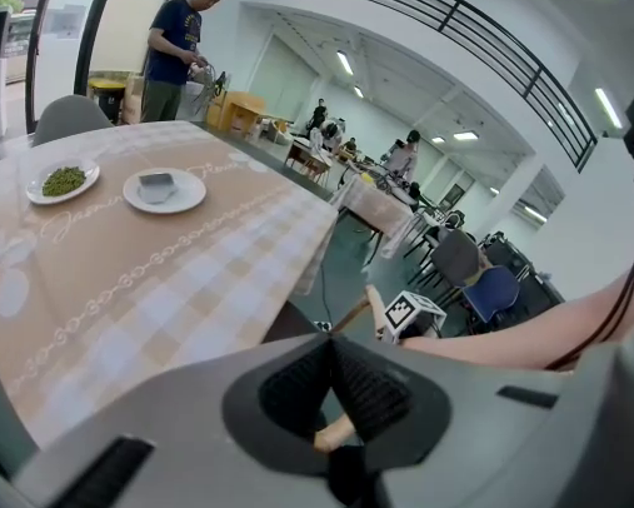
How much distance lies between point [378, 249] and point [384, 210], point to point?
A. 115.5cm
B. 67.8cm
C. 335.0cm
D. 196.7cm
B
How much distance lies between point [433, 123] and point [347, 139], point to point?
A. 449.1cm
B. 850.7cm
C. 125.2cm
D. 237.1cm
D
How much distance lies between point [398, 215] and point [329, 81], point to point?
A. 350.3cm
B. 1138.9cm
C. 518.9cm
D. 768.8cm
C
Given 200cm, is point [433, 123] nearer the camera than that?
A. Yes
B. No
B
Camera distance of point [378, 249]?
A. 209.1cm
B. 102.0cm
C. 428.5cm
A
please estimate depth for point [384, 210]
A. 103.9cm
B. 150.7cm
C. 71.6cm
B
